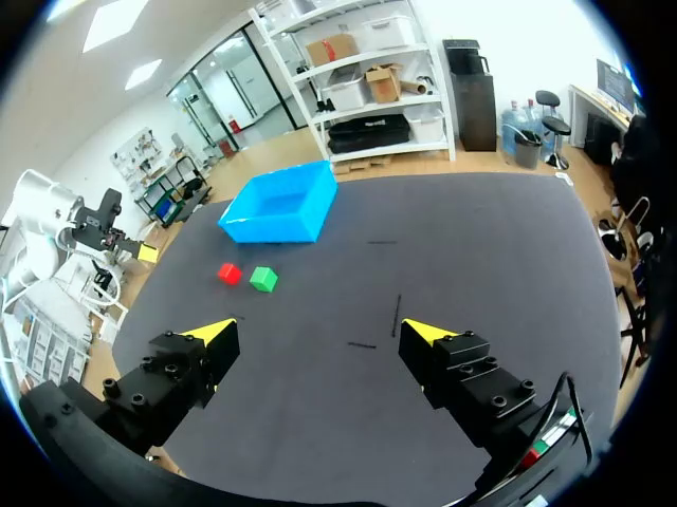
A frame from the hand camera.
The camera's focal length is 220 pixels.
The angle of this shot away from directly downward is 44°.
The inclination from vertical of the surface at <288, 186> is 5°.
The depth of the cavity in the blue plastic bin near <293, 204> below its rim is 2.8 inches.
